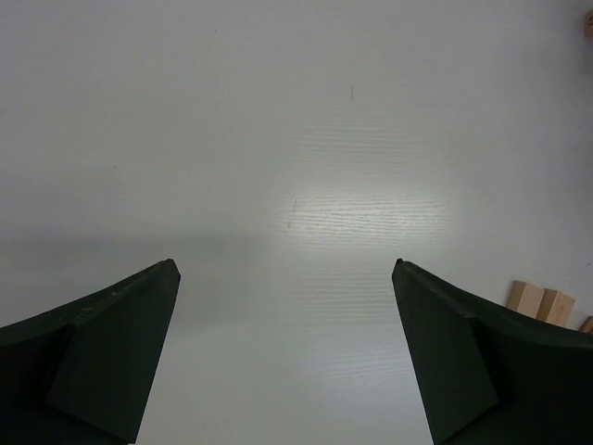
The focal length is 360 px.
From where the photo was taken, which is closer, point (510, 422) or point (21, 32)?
point (510, 422)

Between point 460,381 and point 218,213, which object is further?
point 218,213

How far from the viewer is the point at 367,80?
1.091 feet

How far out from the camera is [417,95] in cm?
34.3

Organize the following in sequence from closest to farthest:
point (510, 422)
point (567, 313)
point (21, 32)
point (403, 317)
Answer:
point (510, 422) → point (403, 317) → point (21, 32) → point (567, 313)

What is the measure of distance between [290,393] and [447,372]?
258mm

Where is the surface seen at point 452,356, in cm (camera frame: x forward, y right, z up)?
(9.3, 3.9, -3.4)

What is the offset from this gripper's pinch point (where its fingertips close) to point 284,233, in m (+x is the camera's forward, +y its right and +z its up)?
(0.171, -0.007, 0.010)

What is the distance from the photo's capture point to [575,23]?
377 mm

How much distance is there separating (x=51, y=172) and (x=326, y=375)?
0.941 ft

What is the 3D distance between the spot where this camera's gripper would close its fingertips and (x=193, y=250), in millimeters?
176

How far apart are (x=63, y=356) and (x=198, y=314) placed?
9.24 inches

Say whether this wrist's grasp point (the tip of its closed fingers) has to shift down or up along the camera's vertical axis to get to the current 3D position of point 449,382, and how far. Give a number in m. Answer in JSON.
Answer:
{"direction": "down", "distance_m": 0.023}

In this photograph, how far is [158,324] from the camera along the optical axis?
130 mm

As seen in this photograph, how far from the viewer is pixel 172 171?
0.30 m

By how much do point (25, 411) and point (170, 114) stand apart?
26.8 cm

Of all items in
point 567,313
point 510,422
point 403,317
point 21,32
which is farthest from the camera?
point 567,313

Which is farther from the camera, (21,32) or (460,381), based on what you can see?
(21,32)

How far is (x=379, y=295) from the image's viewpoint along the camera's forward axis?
339 millimetres

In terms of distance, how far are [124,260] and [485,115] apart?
1.184 ft

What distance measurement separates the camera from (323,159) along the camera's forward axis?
32.6 cm

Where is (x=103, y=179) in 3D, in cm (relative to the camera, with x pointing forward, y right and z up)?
(28.9, -15.8, 3.5)

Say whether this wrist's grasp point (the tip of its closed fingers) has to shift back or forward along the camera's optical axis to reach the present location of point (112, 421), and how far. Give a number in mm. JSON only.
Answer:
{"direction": "back", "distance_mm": 50}

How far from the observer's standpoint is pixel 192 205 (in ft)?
1.00

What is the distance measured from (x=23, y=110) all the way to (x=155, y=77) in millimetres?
102

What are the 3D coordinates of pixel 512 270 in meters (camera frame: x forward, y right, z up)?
(0.368, 0.218, -0.048)

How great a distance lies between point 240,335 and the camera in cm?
31.4
